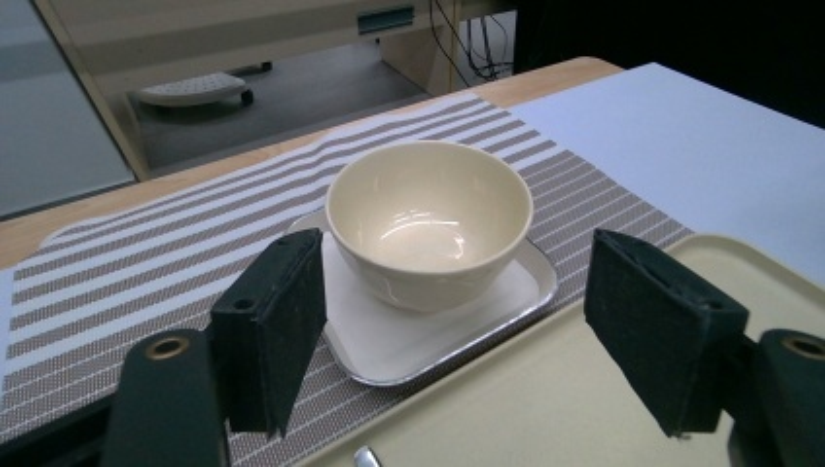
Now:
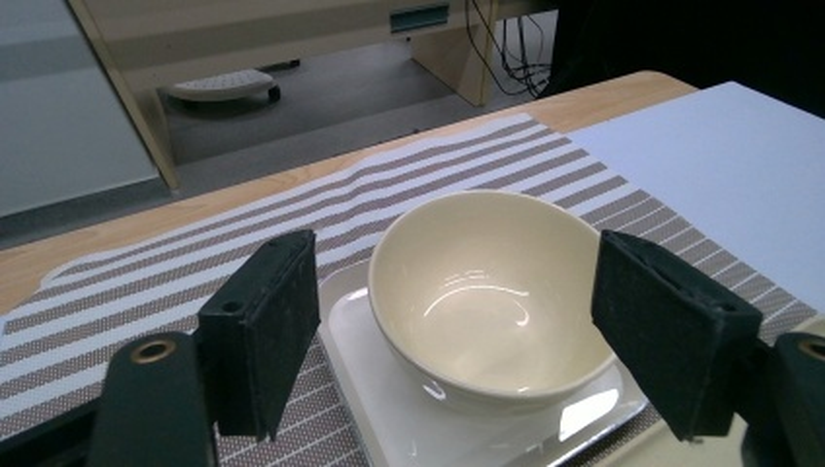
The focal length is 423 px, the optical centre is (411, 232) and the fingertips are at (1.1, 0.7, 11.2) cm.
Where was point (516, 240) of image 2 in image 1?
[451, 181]
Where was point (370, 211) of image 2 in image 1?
[333, 174]
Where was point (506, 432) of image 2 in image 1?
[444, 329]
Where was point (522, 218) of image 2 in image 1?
[454, 162]
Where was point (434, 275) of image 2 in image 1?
[383, 212]
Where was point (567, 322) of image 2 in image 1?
[492, 241]
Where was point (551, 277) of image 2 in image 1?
[480, 209]
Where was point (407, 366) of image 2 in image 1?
[366, 271]
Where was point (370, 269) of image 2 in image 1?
[326, 207]
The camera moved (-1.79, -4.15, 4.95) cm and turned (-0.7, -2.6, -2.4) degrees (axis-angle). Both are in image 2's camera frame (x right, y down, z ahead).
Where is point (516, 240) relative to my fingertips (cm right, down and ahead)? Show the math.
Same point in image 1: (451, 181)
Lens distortion: small
Without the rotation = (451, 181) rotated by (0.7, 2.6, 2.4) degrees = (473, 178)
Disparity in y = 178 - 240 = -62 px
Pixels from centre = 178 - 232 = -54 px
Depth = (focal length * move down - pixels from centre * move ahead) / disparity = (423 * (-4.15) - (-54) * 4.95) / (-62) = (-1755.45 - (-267.3)) / (-62) = -1488.15 / (-62) = 24.0 cm
Right of the camera = (x - centre x) * depth / focal length = (516 - 411) * 24.0 / 423 = 6.0 cm
Down from the camera = (y - centre y) * depth / focal length = (240 - 232) * 24.0 / 423 = 0.5 cm
Offset = (right, down, depth) - fingertips = (6.0, 0.5, 24.0) - (1.1, 0.7, 11.2) = (4.9, -0.2, 12.8) cm
Between the fingers? no
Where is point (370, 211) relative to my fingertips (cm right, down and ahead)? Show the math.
Same point in image 1: (333, 174)
Lens distortion: small
Without the rotation = (333, 174) rotated by (0.7, 2.6, 2.4) degrees = (355, 166)
Disparity in y = 166 - 211 = -45 px
Pixels from centre = 166 - 232 = -66 px
Depth = (focal length * move down - pixels from centre * move ahead) / disparity = (423 * (-4.15) - (-66) * 4.95) / (-45) = (-1755.45 - (-326.7)) / (-45) = -1428.75 / (-45) = 31.8 cm
Right of the camera = (x - centre x) * depth / focal length = (370 - 411) * 31.8 / 423 = -3.1 cm
Down from the camera = (y - centre y) * depth / focal length = (211 - 232) * 31.8 / 423 = -1.6 cm
Offset = (right, down, depth) - fingertips = (-3.1, -1.6, 31.8) - (1.1, 0.7, 11.2) = (-4.2, -2.3, 20.6) cm
Between the fingers? no
